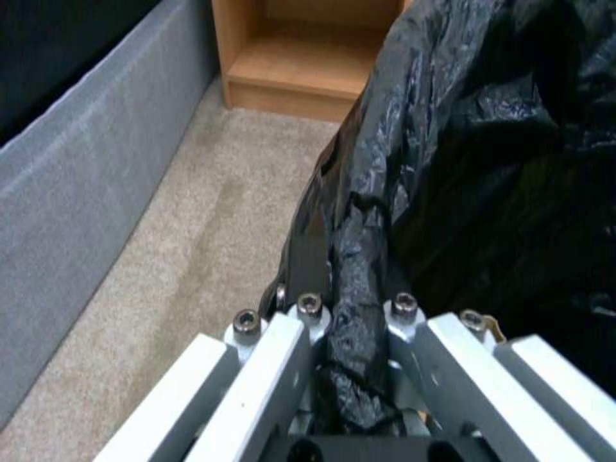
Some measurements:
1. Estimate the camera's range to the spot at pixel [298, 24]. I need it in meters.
0.890
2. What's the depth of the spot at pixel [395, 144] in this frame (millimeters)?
125
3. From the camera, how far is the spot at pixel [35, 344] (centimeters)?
39.3
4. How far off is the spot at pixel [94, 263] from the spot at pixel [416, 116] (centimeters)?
49.8
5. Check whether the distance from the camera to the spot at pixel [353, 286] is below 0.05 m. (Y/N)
N.
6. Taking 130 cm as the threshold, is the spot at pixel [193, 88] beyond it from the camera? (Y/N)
N.
